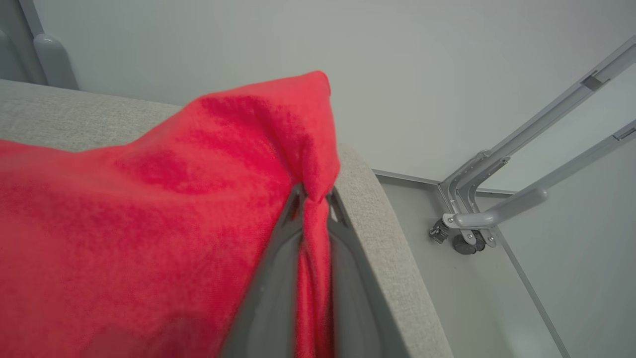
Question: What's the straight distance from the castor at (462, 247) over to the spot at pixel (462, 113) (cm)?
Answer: Just about 37.8 cm.

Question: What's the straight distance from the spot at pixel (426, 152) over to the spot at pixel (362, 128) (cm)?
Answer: Just about 25.2 cm.

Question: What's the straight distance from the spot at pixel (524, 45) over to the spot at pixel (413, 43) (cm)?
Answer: Just about 25.3 cm.

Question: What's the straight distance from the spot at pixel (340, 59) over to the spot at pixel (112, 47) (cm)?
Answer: Just about 37.4 cm.

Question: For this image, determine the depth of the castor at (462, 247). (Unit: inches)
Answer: About 27.2 in.

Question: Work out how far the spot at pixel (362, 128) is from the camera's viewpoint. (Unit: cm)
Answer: The depth is 59.7 cm.

